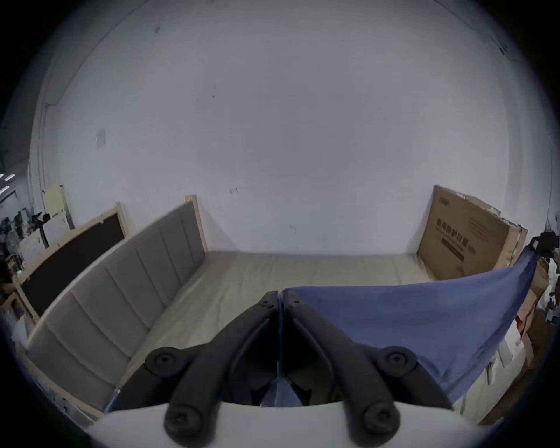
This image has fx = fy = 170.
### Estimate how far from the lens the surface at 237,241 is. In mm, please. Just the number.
1039

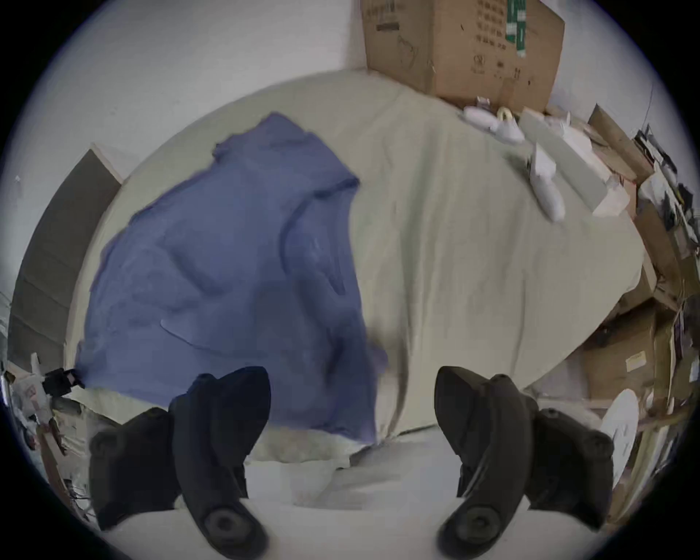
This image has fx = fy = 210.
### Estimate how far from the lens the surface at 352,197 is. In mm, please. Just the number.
217

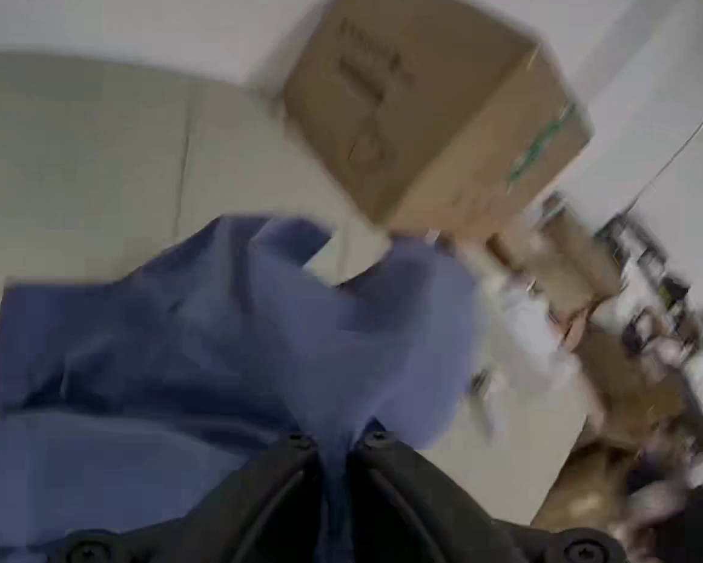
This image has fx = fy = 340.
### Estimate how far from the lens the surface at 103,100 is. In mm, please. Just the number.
471

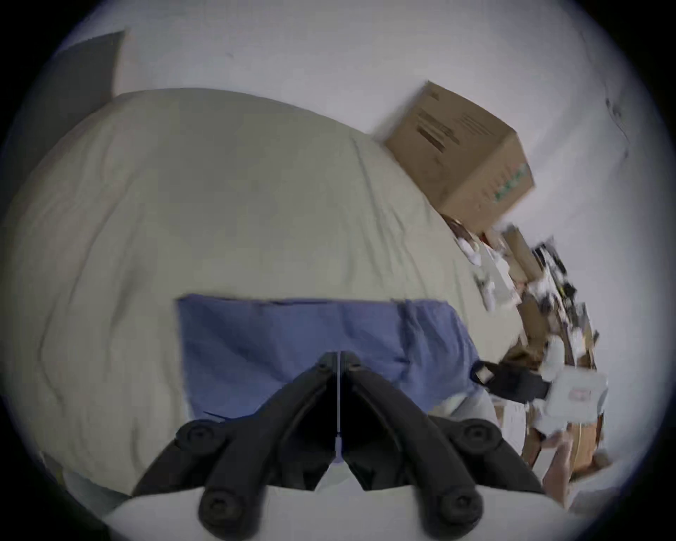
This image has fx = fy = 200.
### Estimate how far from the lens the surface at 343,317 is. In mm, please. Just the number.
253

